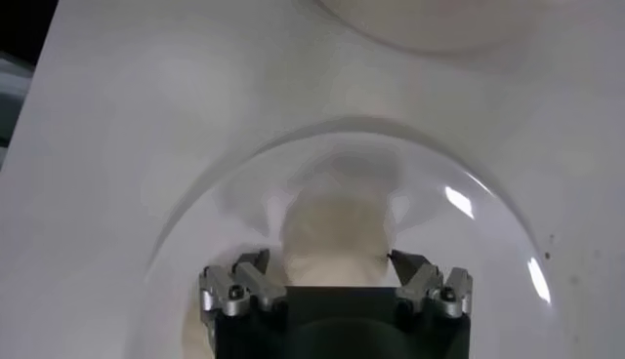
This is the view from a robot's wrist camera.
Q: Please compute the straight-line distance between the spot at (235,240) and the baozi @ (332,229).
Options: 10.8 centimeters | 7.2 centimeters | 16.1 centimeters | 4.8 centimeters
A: 7.2 centimeters
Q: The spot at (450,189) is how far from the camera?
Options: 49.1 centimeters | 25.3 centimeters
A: 25.3 centimeters
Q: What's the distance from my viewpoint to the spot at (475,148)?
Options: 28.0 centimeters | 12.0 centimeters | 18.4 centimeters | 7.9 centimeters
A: 28.0 centimeters
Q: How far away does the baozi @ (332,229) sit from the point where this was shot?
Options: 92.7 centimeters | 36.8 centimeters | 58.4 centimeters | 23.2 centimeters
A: 23.2 centimeters
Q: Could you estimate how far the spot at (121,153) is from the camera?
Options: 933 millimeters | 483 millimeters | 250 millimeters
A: 250 millimeters
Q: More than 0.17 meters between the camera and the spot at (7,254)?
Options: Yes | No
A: Yes
